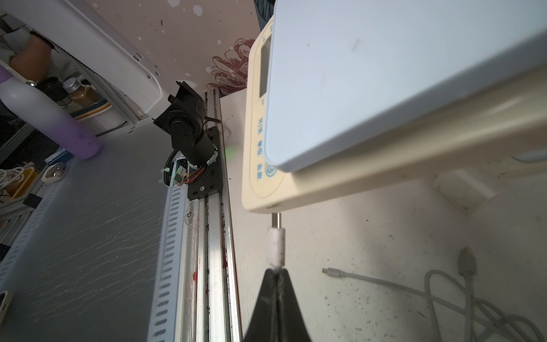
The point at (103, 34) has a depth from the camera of 25cm.
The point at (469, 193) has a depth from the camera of 24cm.
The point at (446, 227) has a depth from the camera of 26cm.
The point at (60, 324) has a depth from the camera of 30cm.
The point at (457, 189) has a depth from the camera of 25cm.
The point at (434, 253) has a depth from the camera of 24cm.
